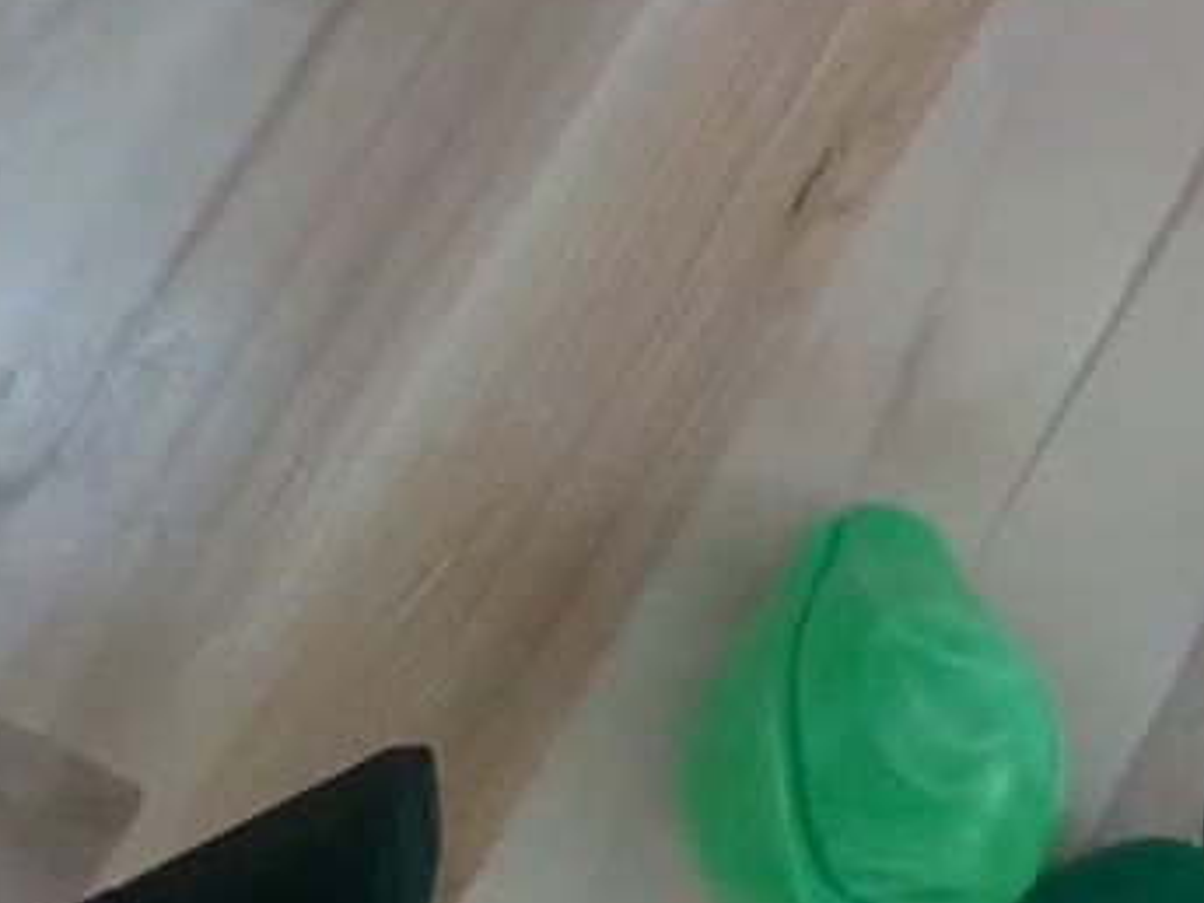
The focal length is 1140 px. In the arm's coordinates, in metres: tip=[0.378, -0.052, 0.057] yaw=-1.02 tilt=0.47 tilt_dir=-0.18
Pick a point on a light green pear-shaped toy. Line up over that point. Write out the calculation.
Light green pear-shaped toy: at (876, 757)
Going straight down, the gripper lands at: (716, 750)
Offset right in the picture ≈ 0.016 m
Offset up in the picture ≈ -0.001 m
Picture right, in the arm's axes = (cos(yaw), sin(yaw)) = (cos(-1.02), sin(-1.02)) = (0.523, -0.852)
Picture up, in the arm's axes = (-sin(yaw), cos(yaw)) = (0.852, 0.523)
Move = offset right × picture right + offset up × picture up = 0.016 × (0.523, -0.852) + (-0.001) × (0.852, 0.523) = (0.008, -0.014) m
Goal = tip + move = (0.378, -0.052) + (0.008, -0.014) = (0.386, -0.066) m
Length of the move = √(0.008² + (-0.014)²) = 0.016 m
Lined up before the move (within 0.02 m)? 0.016 < 0.02, so yes
